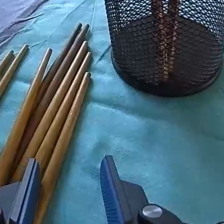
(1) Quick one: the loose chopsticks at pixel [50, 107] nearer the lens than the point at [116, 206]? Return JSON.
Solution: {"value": false}
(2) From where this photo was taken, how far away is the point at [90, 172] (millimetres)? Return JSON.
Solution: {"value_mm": 130}
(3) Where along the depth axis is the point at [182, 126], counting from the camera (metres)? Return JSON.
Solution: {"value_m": 0.141}
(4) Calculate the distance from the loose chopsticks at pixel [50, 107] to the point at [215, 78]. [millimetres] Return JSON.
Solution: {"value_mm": 109}
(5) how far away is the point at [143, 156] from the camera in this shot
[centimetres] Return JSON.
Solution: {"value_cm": 13.3}
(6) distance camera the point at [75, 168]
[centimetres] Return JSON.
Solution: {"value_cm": 13.1}
